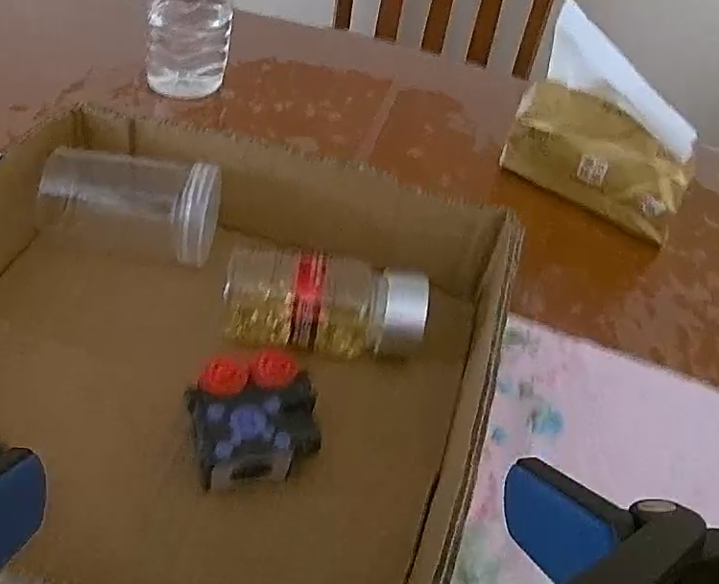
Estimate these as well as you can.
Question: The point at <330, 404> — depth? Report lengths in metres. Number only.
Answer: 0.33

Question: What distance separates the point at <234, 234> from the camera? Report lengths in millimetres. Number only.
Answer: 399

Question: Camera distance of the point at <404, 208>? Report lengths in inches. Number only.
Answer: 14

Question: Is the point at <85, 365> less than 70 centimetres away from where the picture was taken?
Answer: yes

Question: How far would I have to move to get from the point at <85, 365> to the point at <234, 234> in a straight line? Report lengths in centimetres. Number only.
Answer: 12

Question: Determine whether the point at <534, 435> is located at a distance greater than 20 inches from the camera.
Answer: no

